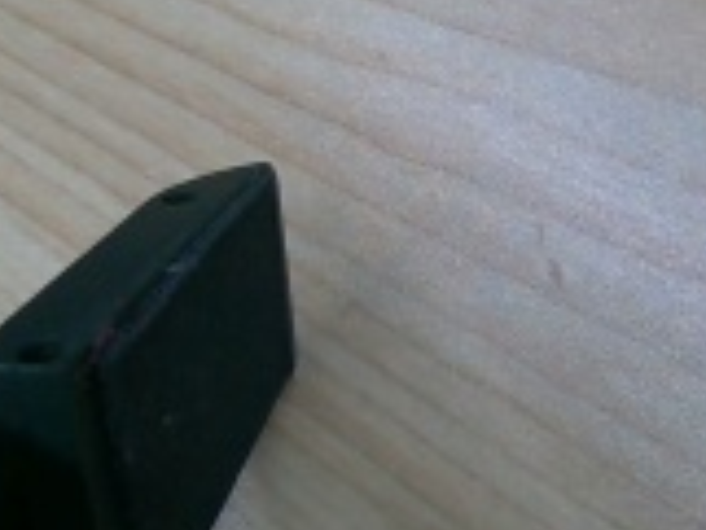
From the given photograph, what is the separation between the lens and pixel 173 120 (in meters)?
0.124

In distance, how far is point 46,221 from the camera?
122mm

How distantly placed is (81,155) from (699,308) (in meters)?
0.076

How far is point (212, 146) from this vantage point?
121 millimetres

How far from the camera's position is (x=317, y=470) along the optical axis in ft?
0.341

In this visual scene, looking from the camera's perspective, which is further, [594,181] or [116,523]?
[594,181]

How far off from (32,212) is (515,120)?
0.057 meters

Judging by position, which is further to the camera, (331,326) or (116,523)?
(331,326)

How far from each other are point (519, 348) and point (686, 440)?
20 millimetres

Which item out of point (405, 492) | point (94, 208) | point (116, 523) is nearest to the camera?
point (116, 523)

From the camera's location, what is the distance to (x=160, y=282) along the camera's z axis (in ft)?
0.248

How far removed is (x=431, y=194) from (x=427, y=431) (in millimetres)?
27

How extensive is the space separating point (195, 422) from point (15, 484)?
14 millimetres

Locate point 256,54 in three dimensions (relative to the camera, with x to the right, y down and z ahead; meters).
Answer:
(-0.012, -0.027, 0.125)

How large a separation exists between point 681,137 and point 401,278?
0.121 feet

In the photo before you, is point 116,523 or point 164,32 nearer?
point 116,523

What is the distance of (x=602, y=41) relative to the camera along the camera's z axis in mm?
115

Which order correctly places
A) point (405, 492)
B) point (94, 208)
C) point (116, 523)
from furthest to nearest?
point (94, 208), point (405, 492), point (116, 523)

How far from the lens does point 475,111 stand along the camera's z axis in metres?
0.115

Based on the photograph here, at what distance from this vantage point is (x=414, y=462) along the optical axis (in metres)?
0.102

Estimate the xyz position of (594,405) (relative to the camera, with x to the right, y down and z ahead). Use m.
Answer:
(0.025, 0.015, 0.099)

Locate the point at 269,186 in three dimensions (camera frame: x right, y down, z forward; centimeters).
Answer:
(-0.7, -0.7, 9.2)

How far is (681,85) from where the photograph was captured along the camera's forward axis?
0.111 meters
